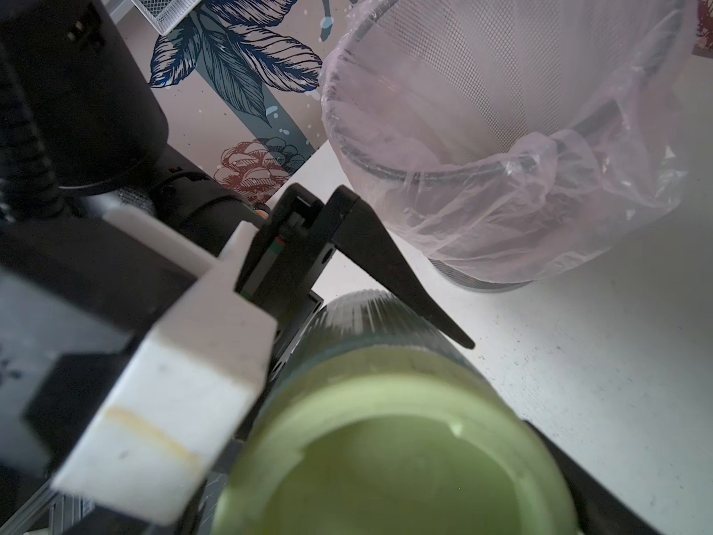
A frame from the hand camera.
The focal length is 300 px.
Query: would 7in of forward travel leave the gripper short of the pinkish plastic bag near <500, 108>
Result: Yep
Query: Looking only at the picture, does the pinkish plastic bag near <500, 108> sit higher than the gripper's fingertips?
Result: Yep
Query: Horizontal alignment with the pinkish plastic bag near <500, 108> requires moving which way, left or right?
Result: right
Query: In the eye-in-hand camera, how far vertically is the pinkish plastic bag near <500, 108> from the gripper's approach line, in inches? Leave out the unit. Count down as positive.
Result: -3.3
